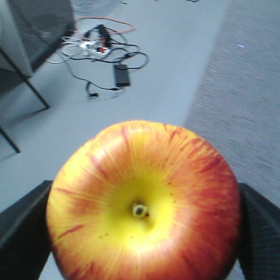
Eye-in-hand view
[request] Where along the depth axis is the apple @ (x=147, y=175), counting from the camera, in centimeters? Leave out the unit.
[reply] 9.9
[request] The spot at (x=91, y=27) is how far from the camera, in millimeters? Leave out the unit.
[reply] 2432
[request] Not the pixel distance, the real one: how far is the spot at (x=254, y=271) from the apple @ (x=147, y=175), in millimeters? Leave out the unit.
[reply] 45
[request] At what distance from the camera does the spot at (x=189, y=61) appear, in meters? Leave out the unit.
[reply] 2.123
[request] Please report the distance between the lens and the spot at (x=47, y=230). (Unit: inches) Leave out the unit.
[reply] 3.9
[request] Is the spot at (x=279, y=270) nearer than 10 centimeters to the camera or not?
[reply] Yep
